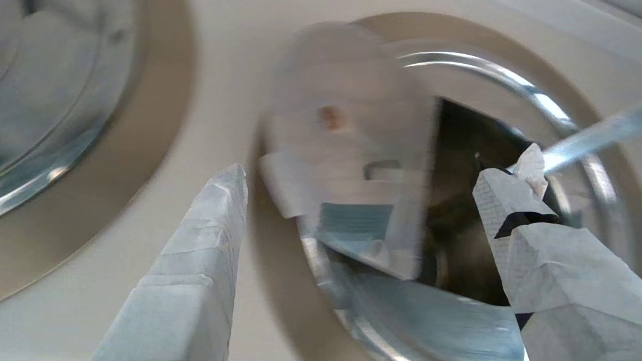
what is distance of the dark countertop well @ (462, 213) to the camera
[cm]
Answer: 25.6 centimetres
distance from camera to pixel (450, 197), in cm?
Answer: 25.8 centimetres
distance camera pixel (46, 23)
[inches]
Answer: 8.7 inches
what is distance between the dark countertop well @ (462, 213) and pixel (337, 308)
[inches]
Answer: 4.3 inches
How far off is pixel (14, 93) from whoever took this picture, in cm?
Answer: 20.6 centimetres
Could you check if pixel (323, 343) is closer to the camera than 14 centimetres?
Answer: no
